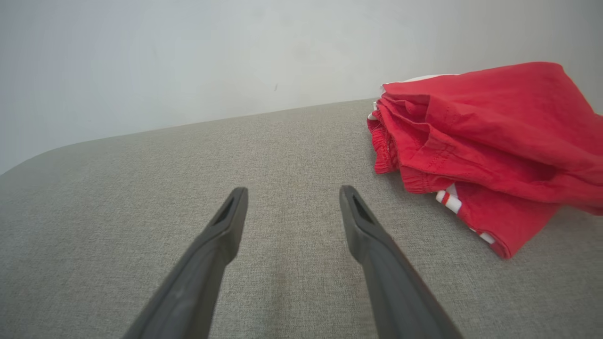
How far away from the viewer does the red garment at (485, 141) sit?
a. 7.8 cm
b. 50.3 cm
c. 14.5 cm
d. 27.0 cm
c
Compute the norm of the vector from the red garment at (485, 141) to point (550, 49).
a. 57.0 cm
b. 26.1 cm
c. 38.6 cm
a
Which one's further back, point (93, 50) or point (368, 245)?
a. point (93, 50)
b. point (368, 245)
a
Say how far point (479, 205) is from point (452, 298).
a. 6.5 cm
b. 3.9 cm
a
